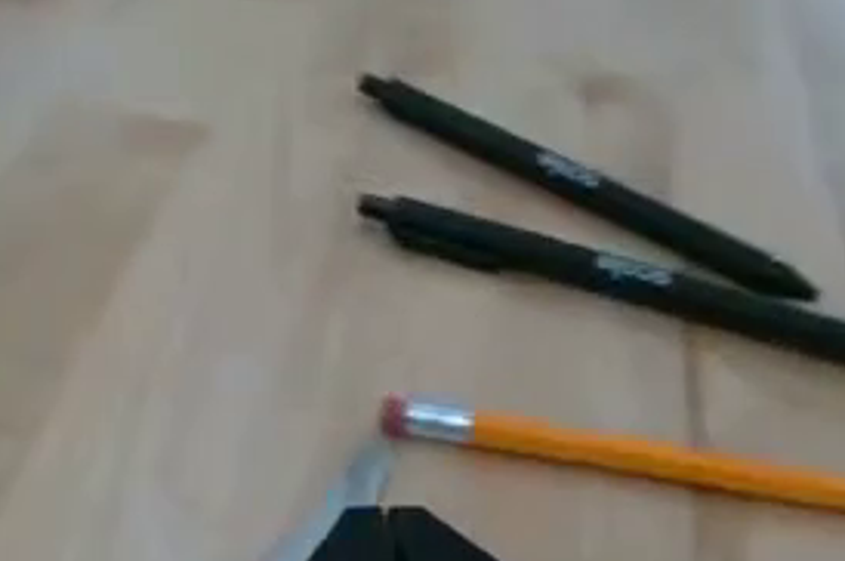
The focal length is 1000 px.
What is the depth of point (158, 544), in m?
0.199
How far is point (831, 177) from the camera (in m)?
0.305
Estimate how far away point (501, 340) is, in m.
0.245
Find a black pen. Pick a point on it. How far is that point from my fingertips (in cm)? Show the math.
Where the fingertips would meet: pixel (378, 539), depth ≈ 11.0 cm
Black pen: pixel (704, 245), depth ≈ 26.6 cm
Ahead = object depth - fingertip depth = 26.6 - 11.0 = 15.6 cm
Right of the fingertips ≈ 10.2 cm
Down from the fingertips ≈ -5.1 cm
Distance = √(ahead² + right² + down²) = √(15.6² + 10.2² + (-5.1)²) = 19.3 cm
